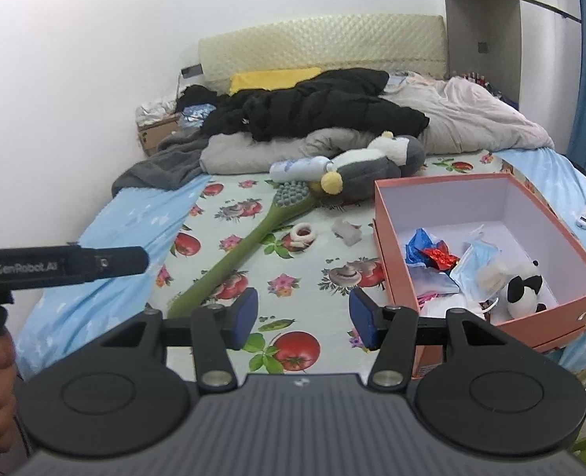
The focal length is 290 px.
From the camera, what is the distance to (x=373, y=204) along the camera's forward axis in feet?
2.199

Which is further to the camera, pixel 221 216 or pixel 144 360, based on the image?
pixel 221 216

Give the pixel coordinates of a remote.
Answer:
(585, 218)

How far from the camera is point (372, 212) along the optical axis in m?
0.646

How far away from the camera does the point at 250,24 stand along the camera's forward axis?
5.681 feet

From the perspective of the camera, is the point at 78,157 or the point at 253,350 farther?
the point at 78,157

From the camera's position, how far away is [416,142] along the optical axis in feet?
2.198

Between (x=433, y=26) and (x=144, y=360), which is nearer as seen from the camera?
(x=144, y=360)

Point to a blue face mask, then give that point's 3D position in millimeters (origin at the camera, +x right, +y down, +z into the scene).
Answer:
[473, 257], at (312, 36, 435)

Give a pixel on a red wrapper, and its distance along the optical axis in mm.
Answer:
(440, 257), 427 mm

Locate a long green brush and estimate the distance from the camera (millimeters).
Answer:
(251, 241), 601 millimeters

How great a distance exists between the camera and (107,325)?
458mm

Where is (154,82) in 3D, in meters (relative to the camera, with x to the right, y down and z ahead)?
(-1.120, -1.226, 1.901)

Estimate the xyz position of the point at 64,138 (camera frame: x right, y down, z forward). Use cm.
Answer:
(-125.0, -52.5, 115.4)

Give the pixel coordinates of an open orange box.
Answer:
[393,273]

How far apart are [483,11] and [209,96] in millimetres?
2229

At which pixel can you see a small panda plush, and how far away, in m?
(522, 290), 0.322 m

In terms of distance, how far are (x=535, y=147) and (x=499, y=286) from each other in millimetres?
854

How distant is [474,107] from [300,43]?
4.337 feet

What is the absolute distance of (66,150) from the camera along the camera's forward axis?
117.5 centimetres

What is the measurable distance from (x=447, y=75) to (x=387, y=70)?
19.37 inches

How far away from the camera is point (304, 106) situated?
887 millimetres

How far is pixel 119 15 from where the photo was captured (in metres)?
1.325
